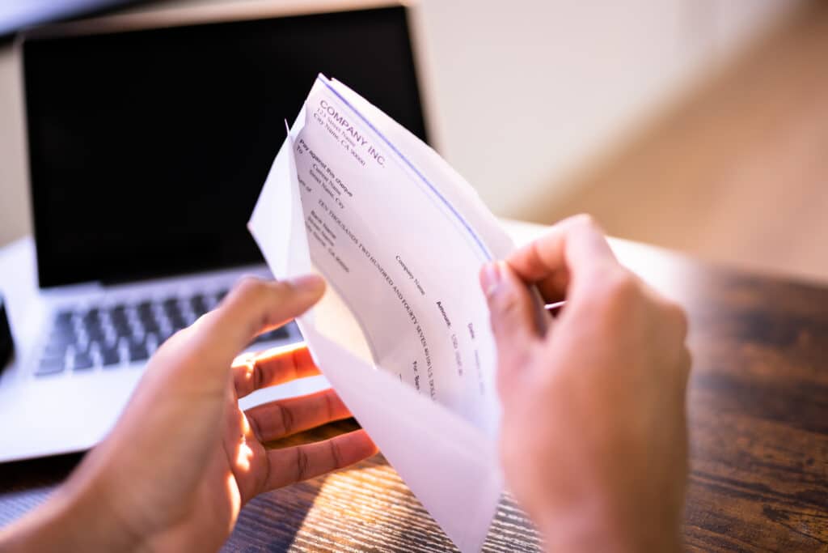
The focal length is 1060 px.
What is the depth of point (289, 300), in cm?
53.7
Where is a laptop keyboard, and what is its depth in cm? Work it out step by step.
Pixel: (124, 332)
Opposite edges: (44, 349), (296, 332)
Span in the image = √((296 − 44)² + (349 − 332)²) = 253 px
Physical span ≈ 18.2 cm
Depth = focal length × physical span ÷ span in the image = 1060 × 18.2 ÷ 253 = 76.3 cm
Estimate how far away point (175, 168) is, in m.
0.848
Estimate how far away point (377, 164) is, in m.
0.549
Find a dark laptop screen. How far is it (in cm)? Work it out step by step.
Pixel: (185, 133)
Opposite edges: (33, 206), (407, 27)
Span in the image = √((407 − 33)² + (206 − 27)²) = 415 px
Physical span ≈ 32.9 cm
Depth = focal length × physical span ÷ span in the image = 1060 × 32.9 ÷ 415 = 84.0 cm
